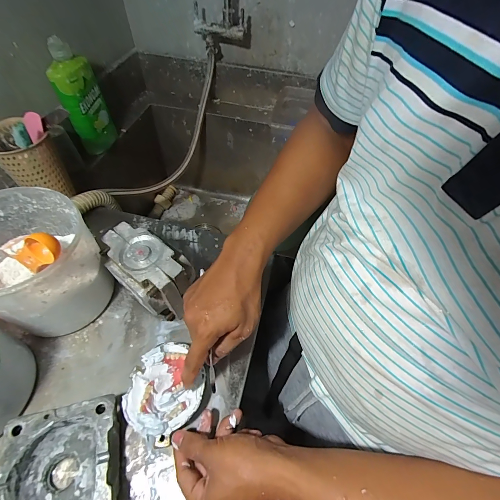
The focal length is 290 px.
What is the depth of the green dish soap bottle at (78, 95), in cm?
60.2
